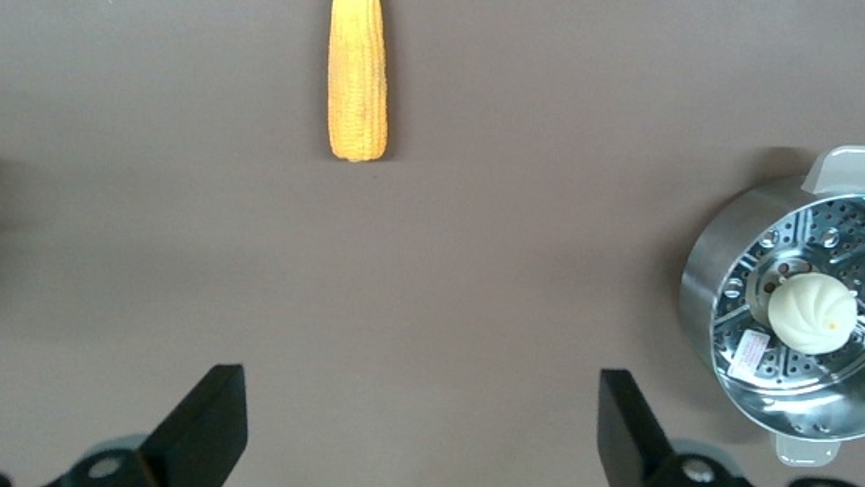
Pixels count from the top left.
**Question:** distance gripper fingertips→the corn, in millimeters?
**Answer:** 379 mm

